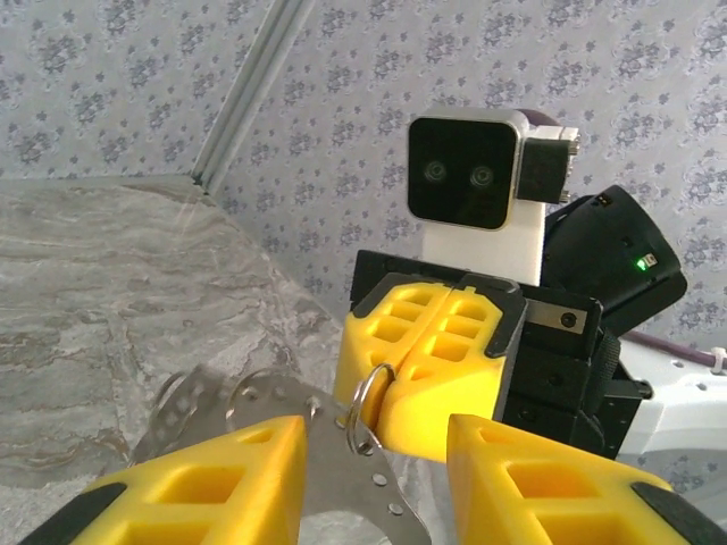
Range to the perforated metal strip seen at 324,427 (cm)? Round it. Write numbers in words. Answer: Eleven centimetres.
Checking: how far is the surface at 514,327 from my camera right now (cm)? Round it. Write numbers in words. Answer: Fourteen centimetres.
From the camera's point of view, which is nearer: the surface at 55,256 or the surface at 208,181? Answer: The surface at 55,256.
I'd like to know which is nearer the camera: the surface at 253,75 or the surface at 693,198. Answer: The surface at 693,198.
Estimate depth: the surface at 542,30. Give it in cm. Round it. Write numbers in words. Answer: Sixty centimetres.
